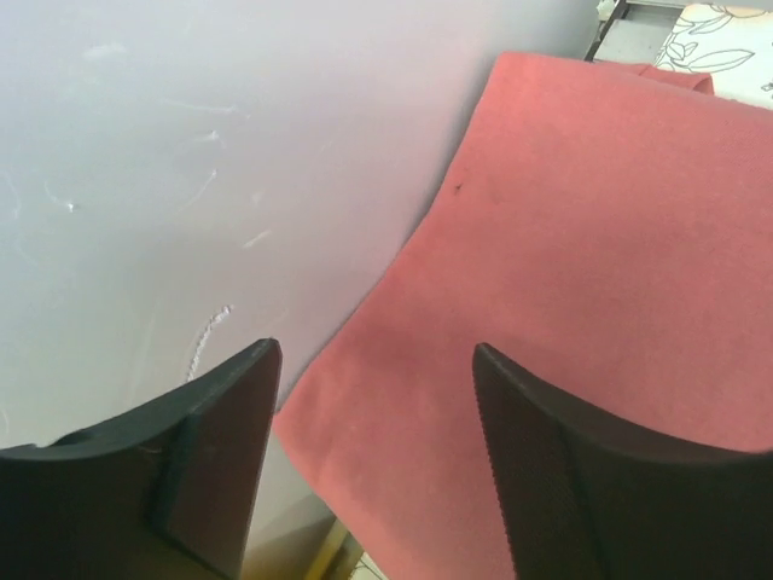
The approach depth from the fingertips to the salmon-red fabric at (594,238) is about 3.5 centimeters.
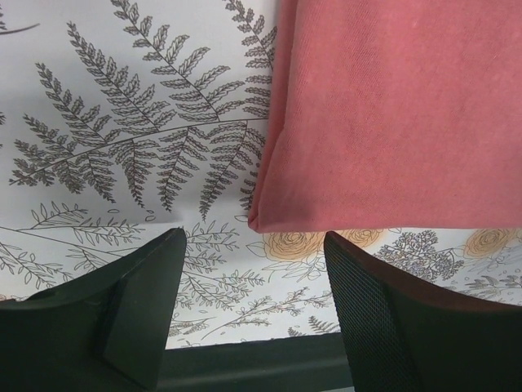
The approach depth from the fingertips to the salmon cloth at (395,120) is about 2.7 centimeters.
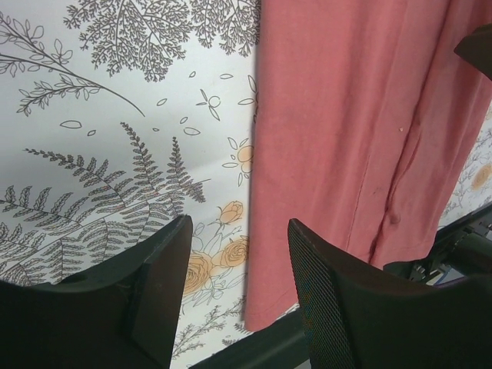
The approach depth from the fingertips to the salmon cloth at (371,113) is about 10.7 centimeters.
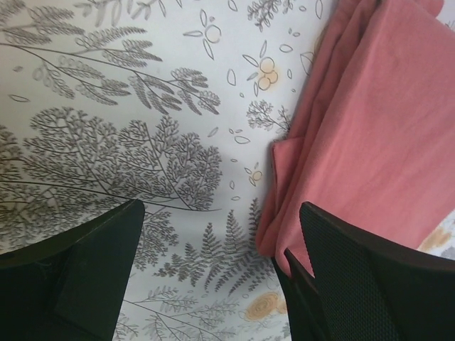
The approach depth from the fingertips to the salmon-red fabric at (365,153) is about 5.5 centimeters.
